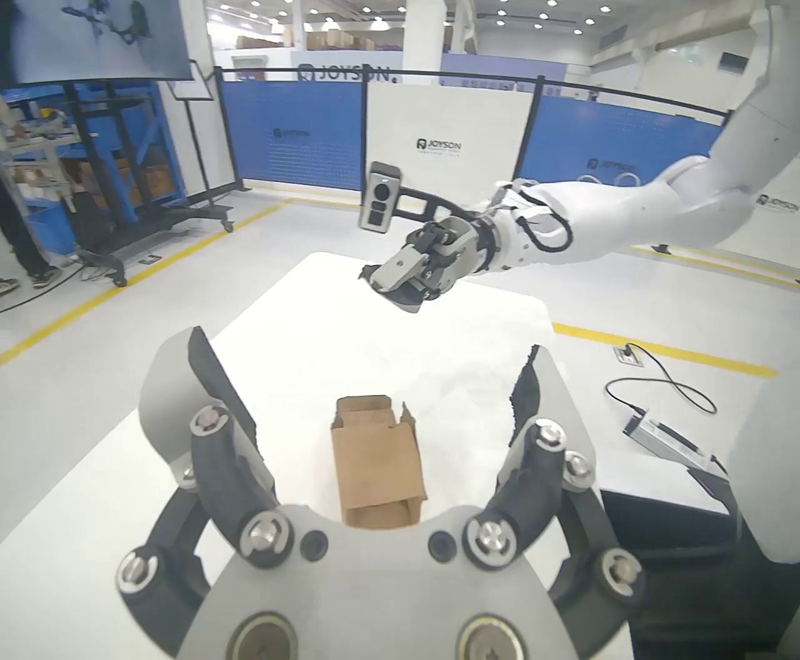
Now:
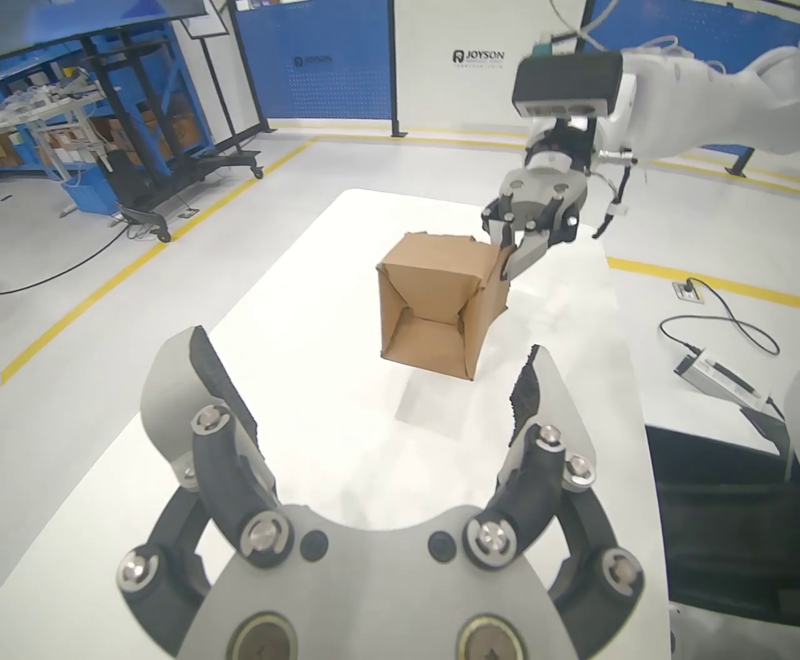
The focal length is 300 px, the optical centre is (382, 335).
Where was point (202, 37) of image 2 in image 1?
[187, 100]
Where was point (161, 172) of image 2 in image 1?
[127, 218]
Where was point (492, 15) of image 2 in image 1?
[451, 112]
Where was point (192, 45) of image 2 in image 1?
[175, 105]
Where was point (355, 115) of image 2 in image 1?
[327, 184]
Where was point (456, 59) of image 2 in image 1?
[419, 146]
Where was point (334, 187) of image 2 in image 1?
[303, 246]
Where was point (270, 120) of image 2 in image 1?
[245, 180]
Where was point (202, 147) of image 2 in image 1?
[174, 198]
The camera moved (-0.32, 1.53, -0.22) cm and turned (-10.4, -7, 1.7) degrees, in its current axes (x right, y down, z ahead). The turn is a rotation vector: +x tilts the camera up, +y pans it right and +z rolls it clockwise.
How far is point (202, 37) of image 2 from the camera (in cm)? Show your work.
Same point in image 1: (187, 100)
Lens distortion: too large to triangulate
Depth by eye ≈ 199.1 cm
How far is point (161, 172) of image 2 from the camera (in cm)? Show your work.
Same point in image 1: (127, 218)
Lens distortion: too large to triangulate
Depth by eye ≈ 204.7 cm
